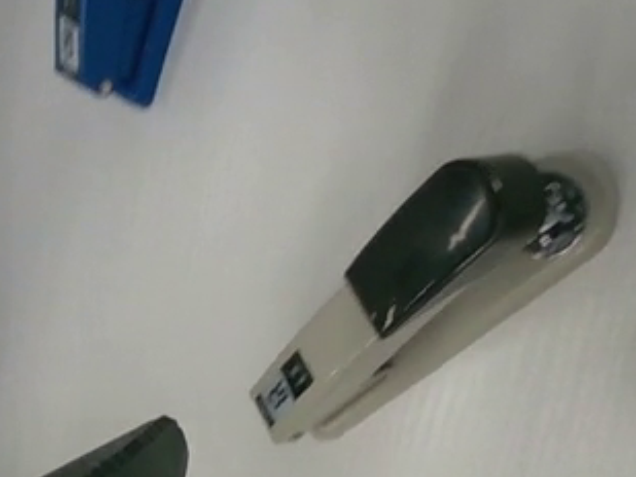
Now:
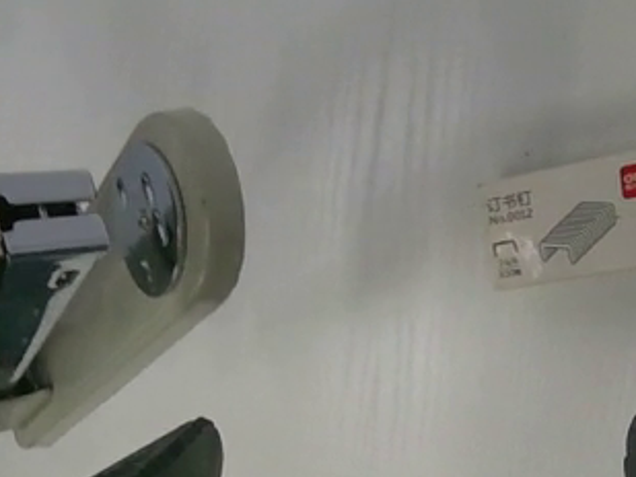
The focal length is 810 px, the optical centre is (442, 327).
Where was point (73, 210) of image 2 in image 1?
moved
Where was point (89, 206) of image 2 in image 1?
moved
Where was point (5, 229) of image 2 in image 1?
moved
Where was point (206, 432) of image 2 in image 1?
on the gripper
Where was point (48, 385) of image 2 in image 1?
moved
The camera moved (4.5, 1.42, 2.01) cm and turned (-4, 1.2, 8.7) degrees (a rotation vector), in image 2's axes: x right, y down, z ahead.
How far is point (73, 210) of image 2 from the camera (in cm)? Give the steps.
Match in image 1: it moved, so can't triangulate
Depth by eye ≈ 13.2 cm
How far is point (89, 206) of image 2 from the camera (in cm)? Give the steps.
Match in image 1: it moved, so can't triangulate
Depth by eye ≈ 13.4 cm
